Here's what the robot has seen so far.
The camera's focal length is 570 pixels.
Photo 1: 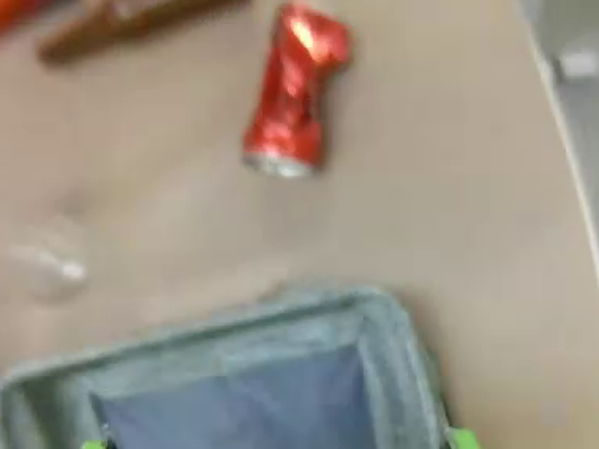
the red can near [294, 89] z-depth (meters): 0.38
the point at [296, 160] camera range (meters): 0.37
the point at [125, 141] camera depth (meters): 0.46
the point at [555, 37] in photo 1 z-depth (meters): 1.23
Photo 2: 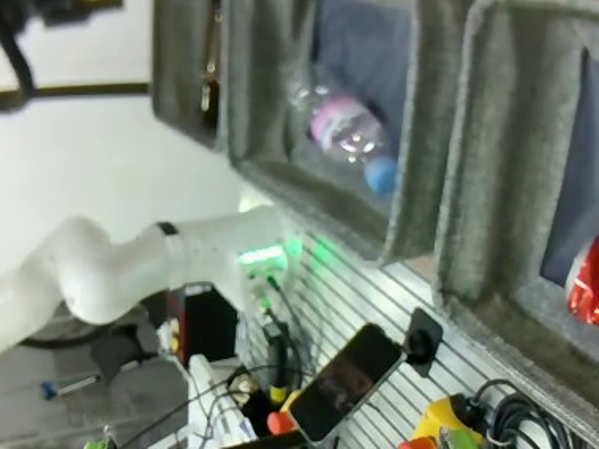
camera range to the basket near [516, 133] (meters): 0.37
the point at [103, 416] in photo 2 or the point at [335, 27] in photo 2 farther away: point at [103, 416] in photo 2
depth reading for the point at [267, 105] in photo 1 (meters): 0.39
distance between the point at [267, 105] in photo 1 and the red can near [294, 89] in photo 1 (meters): 0.02
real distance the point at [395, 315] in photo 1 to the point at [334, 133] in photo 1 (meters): 0.16
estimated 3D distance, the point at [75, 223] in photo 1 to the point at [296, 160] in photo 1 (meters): 0.20
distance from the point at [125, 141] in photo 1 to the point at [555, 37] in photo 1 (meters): 1.14
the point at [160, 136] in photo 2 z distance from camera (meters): 1.55
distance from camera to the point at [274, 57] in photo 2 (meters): 0.63
